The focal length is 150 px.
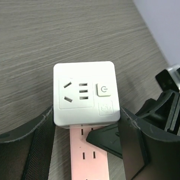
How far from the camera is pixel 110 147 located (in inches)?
6.76

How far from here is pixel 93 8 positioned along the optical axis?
31.3 centimetres

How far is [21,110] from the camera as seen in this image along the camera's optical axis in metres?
0.184

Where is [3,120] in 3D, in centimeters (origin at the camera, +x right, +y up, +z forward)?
(-10.0, -3.5, 17.1)

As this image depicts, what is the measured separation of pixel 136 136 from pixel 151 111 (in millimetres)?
96

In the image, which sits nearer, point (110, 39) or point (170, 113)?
point (170, 113)

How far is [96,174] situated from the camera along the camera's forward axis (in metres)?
0.172

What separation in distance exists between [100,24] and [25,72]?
19.1 centimetres

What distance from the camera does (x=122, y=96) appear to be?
10.86 inches

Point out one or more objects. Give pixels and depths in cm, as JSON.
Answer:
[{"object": "white plug", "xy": [83, 91], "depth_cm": 13.4}]

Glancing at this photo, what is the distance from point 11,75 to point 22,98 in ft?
0.108

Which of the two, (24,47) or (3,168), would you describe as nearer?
(3,168)

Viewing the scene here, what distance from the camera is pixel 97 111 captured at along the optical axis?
0.417 ft

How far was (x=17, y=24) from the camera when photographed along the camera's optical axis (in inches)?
8.52

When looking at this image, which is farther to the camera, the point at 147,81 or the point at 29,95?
the point at 147,81

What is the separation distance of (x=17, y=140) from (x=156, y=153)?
0.203ft

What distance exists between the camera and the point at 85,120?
0.408ft

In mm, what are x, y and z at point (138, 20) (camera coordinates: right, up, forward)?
(129, 185, 390)
